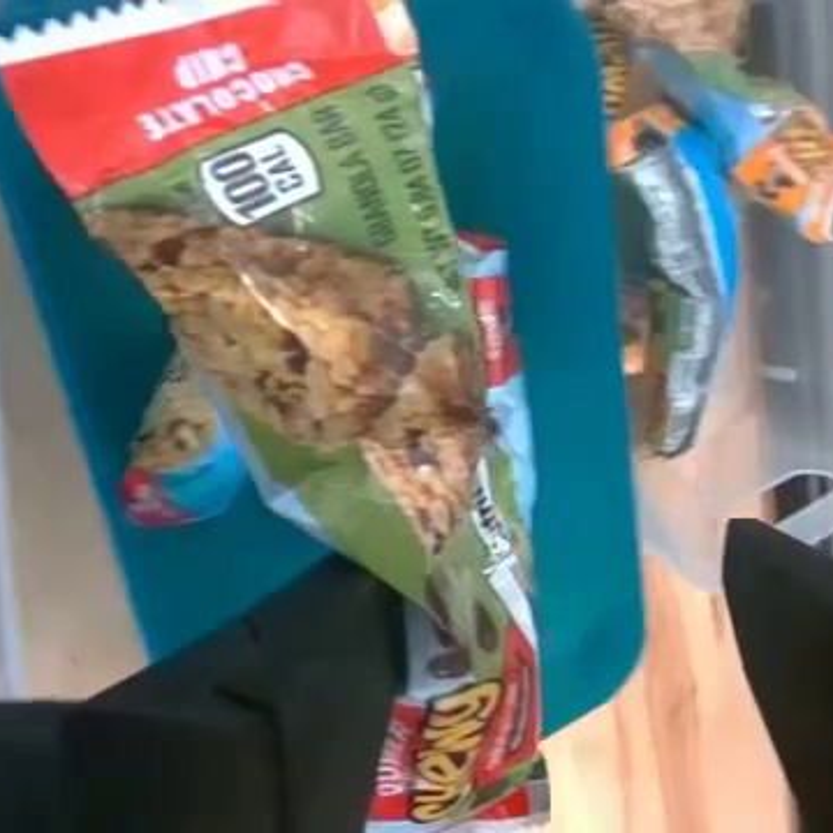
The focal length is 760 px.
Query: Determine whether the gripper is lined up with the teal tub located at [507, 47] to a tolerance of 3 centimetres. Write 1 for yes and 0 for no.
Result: 0
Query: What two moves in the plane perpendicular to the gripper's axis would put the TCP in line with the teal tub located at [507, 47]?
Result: left 0.8 centimetres, then up 7.6 centimetres
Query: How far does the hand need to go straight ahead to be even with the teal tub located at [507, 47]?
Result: 10.0 centimetres
